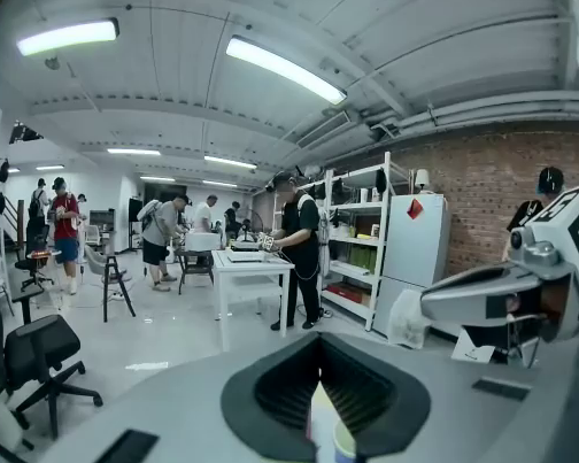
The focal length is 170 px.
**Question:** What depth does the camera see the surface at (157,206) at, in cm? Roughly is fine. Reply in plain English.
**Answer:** The surface at (157,206) lies at roughly 247 cm from the camera.

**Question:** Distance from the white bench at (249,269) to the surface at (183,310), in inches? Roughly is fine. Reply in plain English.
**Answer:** From the surface at (183,310) to the white bench at (249,269) it is 55 in.

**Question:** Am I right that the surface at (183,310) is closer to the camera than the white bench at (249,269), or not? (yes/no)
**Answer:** no

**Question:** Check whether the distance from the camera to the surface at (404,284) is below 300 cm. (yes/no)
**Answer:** yes

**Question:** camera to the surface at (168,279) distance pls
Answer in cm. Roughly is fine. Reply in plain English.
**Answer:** The camera sees the surface at (168,279) at a depth of 281 cm.

